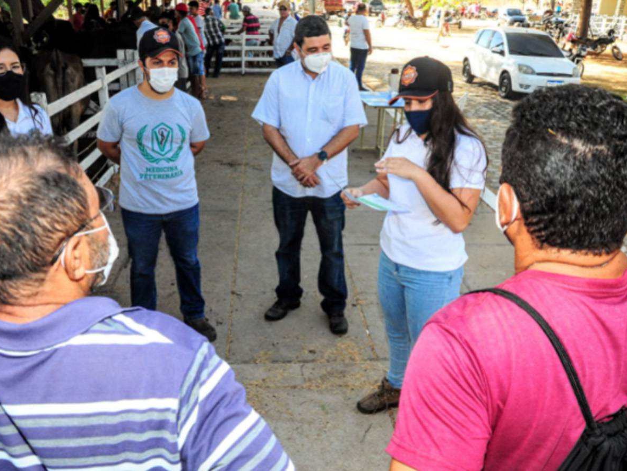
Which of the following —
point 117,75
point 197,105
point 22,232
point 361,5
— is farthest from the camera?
point 361,5

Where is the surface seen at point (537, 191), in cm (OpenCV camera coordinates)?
(49, -10, 131)

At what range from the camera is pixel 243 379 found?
12.5 ft

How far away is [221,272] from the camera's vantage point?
5.28 m

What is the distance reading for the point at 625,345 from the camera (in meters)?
1.27

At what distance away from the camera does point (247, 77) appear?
55.0 feet

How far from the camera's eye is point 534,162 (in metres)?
1.31

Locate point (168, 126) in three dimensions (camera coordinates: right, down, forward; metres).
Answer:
(-0.91, -0.68, 3.67)

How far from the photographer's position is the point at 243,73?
681 inches

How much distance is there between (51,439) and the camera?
3.81 ft

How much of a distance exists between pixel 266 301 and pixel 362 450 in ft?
5.92

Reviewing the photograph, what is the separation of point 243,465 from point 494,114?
43.8ft

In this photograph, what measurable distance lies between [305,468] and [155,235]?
69.4 inches

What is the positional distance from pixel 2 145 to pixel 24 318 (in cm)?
37

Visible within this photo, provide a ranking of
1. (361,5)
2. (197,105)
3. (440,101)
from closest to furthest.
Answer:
1. (440,101)
2. (197,105)
3. (361,5)

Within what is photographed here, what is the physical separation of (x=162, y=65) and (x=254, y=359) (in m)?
2.03

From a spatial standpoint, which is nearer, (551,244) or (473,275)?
(551,244)

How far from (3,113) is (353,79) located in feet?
7.36

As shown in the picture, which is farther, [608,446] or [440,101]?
[440,101]

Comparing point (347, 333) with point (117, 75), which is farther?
point (117, 75)

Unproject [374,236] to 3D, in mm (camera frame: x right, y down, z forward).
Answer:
(641, 14, 6214)

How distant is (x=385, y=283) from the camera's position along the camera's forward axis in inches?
122

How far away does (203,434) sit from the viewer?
1216 millimetres
